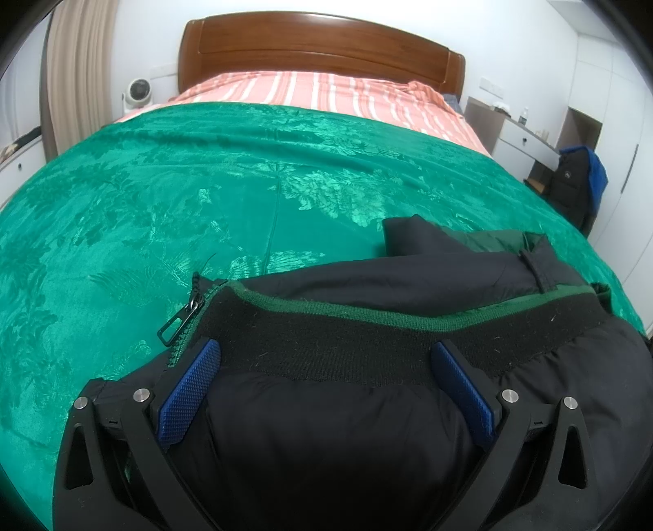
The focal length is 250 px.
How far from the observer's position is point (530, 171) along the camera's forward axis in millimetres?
1274

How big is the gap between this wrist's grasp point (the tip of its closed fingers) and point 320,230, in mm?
133

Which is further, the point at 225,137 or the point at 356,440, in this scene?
the point at 225,137

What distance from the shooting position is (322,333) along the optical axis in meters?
0.114

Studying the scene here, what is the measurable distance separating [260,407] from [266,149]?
1.221 ft

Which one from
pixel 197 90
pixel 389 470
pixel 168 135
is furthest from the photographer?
pixel 197 90

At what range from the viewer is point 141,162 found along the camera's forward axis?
0.945 ft

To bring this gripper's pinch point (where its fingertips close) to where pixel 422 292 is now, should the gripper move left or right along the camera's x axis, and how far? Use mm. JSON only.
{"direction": "right", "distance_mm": 57}

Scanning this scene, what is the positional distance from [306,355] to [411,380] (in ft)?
0.158

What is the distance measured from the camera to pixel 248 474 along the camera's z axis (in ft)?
0.200

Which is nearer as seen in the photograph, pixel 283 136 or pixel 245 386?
pixel 245 386

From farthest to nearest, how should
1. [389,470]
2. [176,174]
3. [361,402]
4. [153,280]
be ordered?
1. [176,174]
2. [153,280]
3. [361,402]
4. [389,470]

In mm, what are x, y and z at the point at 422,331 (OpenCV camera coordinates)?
(49, 30, 118)

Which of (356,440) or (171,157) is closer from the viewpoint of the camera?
(356,440)

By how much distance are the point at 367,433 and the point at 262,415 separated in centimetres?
3.8

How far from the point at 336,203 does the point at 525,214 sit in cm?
42.1

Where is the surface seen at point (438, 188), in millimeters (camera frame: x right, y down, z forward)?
(187, -135, 371)

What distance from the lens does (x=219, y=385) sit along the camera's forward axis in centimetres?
9.2

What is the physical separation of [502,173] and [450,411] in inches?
33.58

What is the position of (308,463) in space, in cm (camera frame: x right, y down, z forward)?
(-0.5, 6.3, 6.6)

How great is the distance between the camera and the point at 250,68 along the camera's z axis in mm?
1180

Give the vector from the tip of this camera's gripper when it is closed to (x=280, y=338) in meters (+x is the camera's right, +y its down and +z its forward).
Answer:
(-0.019, -0.004, -0.019)

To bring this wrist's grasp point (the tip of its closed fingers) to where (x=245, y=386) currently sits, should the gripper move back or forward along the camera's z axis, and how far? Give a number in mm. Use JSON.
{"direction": "back", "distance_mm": 37}

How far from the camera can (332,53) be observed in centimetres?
113.8

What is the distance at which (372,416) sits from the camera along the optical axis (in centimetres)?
8.2

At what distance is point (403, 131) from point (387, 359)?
79.7 centimetres

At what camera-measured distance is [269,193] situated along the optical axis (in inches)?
10.67
